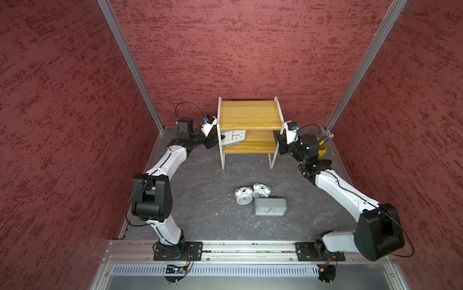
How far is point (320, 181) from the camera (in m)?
0.58
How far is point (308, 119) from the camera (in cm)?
121.8
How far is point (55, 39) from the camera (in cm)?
53.6
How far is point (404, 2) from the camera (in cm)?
69.9
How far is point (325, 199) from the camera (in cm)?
91.2
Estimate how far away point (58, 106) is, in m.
0.55
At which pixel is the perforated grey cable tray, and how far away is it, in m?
(309, 269), 0.720 m
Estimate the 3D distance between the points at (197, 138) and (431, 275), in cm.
98.6
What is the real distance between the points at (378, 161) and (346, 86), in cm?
46.0
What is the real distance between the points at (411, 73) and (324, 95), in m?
0.42
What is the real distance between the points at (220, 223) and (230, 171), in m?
0.29
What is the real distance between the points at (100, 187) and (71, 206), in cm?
12.8
